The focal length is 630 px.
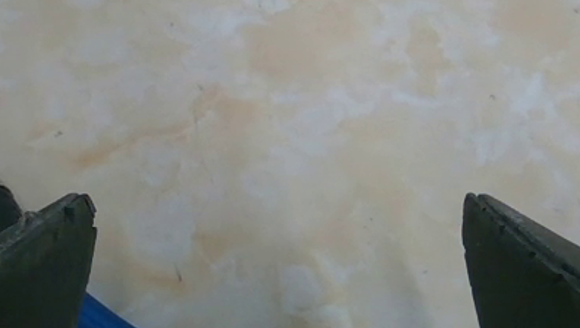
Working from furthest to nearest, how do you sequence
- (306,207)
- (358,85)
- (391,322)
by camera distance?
(358,85) → (306,207) → (391,322)

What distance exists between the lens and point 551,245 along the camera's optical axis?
0.111 m

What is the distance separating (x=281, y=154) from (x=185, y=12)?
0.084 metres

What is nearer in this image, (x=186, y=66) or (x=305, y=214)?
(x=305, y=214)

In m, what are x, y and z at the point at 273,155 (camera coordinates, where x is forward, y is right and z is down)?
(0.236, -0.006, -0.003)

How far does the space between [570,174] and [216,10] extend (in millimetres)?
157

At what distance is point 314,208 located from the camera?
225 millimetres

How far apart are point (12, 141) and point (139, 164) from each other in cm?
5.3

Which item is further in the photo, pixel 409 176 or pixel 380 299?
pixel 409 176

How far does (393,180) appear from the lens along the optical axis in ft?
0.755

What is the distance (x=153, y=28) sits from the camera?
0.882 feet

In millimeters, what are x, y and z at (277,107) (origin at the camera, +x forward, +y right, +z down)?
(247, -5, -22)

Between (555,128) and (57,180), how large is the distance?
0.615ft

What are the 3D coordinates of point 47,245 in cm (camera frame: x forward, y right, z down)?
(12.0, -4.6, 1.5)

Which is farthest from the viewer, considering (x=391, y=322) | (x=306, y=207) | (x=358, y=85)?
(x=358, y=85)

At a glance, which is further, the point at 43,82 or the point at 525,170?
the point at 43,82

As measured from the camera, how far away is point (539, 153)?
23.6 centimetres

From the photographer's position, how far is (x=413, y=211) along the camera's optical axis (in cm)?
22.4

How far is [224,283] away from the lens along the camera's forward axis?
0.212 meters

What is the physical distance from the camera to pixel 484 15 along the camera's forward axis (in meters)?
0.270

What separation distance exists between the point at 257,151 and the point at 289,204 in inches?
0.98

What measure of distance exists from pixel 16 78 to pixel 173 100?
0.067m

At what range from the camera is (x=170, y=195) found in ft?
0.750
